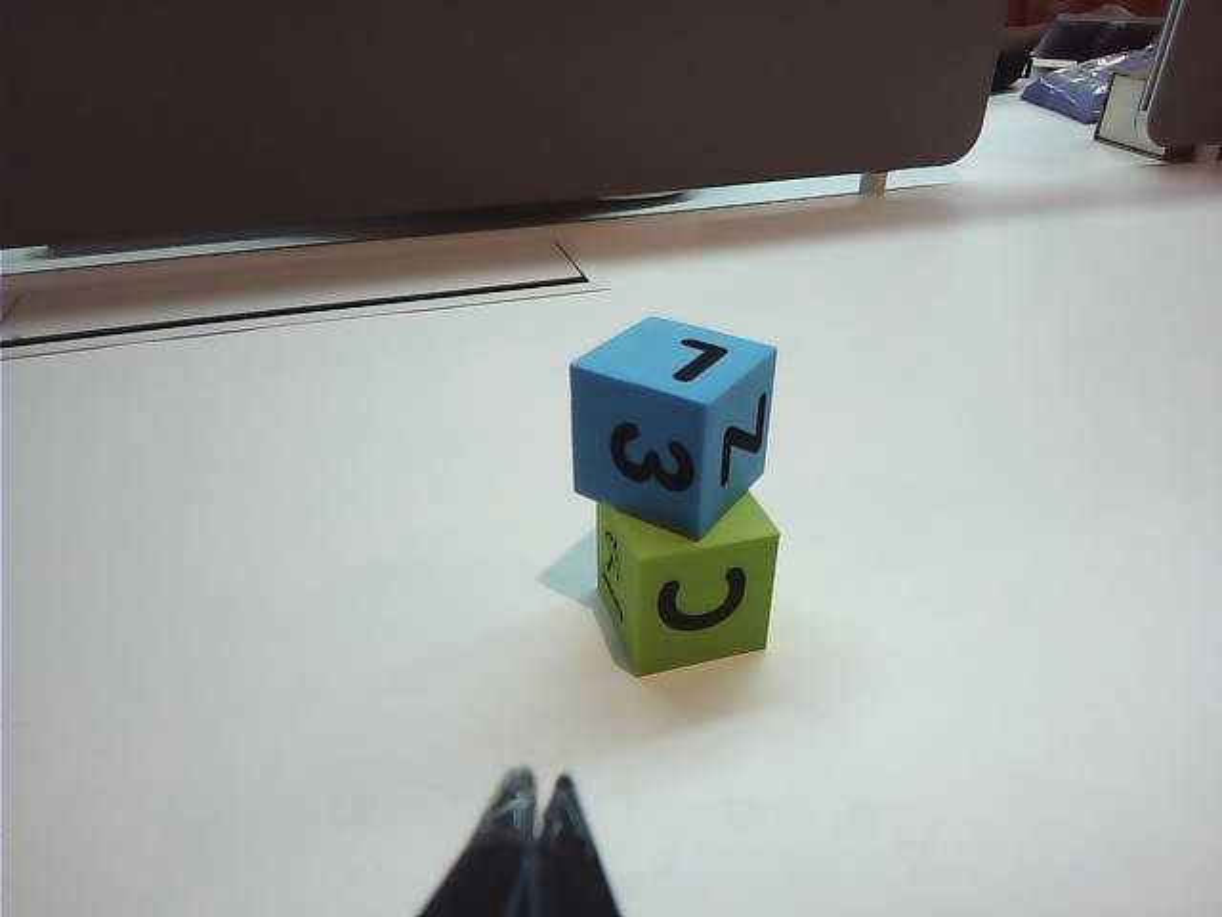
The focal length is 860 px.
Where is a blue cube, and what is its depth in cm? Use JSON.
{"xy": [673, 400], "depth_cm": 26.0}
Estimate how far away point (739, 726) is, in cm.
28.1
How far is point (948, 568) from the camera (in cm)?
34.9
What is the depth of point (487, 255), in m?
0.665
